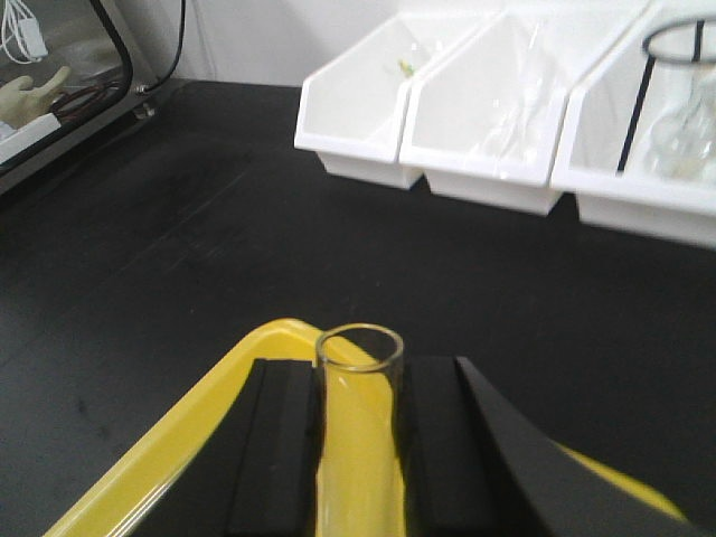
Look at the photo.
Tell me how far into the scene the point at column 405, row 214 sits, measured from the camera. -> around 57.9 centimeters
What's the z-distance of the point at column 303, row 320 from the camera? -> around 50.0 centimeters
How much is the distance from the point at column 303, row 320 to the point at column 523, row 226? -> around 21.9 centimeters
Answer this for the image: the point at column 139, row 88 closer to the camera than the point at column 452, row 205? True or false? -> false
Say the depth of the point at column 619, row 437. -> around 33.6 centimeters
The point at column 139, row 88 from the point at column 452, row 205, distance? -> around 73.6 centimeters
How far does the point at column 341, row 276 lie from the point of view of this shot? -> around 53.0 centimeters
